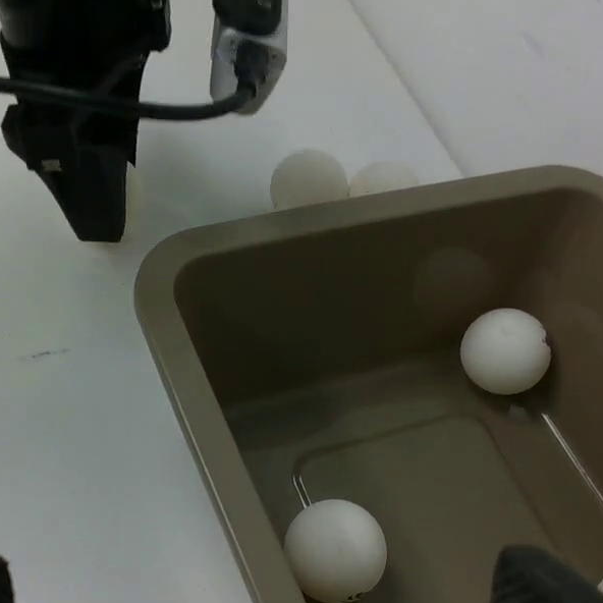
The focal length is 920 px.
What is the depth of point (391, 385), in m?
0.45
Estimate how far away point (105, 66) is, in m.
0.34
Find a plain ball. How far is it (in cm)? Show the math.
Position in the image: (334, 543)
Edges: (313, 503), (360, 596)
Size in pixels = sqrt((360 - 313)^2 + (596 - 503)^2) = 104 px
True size: about 3.9 cm
Depth = focal length * true size / size in pixels = 920 * 3.9 / 104 = 34.5 cm
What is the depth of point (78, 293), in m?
0.44
